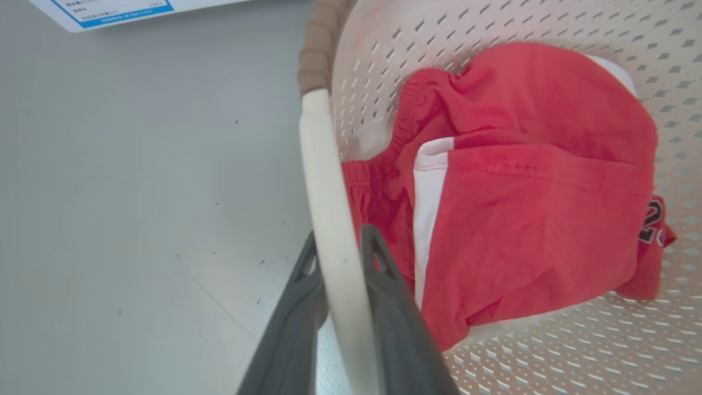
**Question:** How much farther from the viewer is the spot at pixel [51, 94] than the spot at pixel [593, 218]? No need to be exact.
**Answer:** Roughly 2 inches.

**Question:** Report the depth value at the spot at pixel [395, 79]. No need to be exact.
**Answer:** Roughly 7 inches.

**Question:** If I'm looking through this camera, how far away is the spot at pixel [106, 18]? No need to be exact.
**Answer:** The camera is 8 inches from the spot at pixel [106, 18].

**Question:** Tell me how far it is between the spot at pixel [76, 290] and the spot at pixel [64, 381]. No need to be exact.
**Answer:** I get 3 inches.

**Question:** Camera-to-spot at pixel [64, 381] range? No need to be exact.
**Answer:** The camera is 9 inches from the spot at pixel [64, 381].

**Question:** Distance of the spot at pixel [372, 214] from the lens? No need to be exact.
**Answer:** Depth: 8 inches.

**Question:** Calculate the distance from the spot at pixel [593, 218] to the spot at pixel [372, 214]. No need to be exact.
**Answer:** roughly 5 inches

